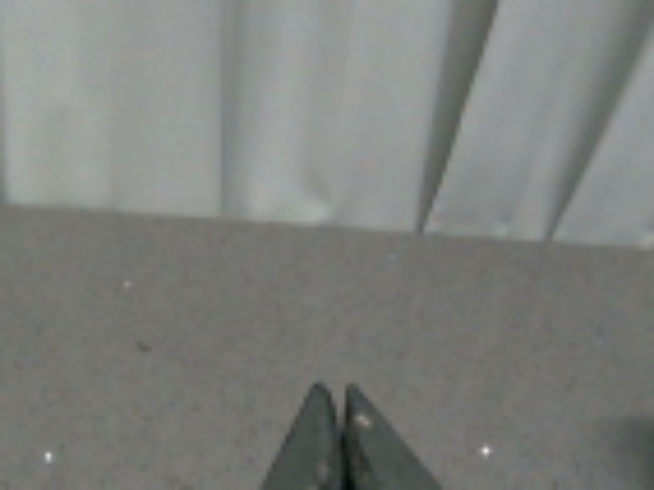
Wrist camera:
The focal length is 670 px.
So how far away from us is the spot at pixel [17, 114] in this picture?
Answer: about 23 inches
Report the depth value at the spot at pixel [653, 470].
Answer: about 17 inches
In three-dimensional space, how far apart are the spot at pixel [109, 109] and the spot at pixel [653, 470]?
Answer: about 20 inches
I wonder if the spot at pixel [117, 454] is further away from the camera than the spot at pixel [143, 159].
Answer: nope
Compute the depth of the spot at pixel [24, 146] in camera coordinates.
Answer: about 23 inches
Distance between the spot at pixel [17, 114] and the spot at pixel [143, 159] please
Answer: about 5 inches
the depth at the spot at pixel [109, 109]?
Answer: about 23 inches
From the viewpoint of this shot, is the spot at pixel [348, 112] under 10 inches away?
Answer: nope
